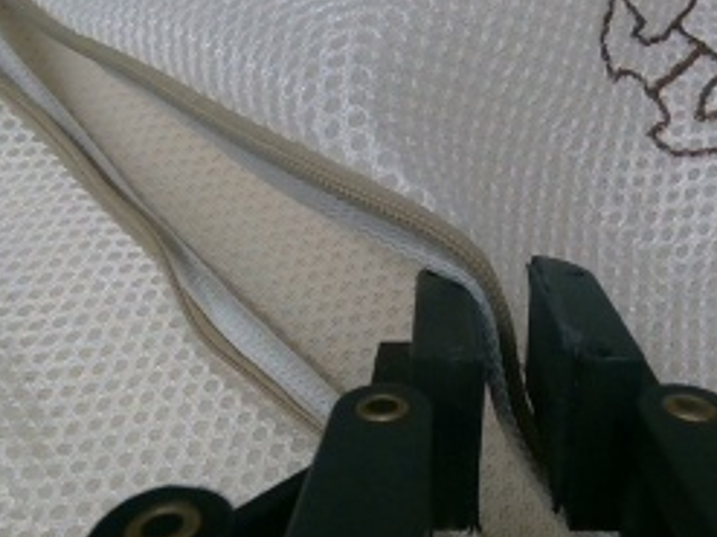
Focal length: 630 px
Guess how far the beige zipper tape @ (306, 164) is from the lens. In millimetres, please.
Approx. 120 mm
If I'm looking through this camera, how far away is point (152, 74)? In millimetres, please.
Approx. 152 mm
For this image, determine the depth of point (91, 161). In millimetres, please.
Approx. 168 mm
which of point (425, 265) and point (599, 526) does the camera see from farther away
Point (425, 265)
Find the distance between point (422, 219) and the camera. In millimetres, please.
Approx. 106 mm
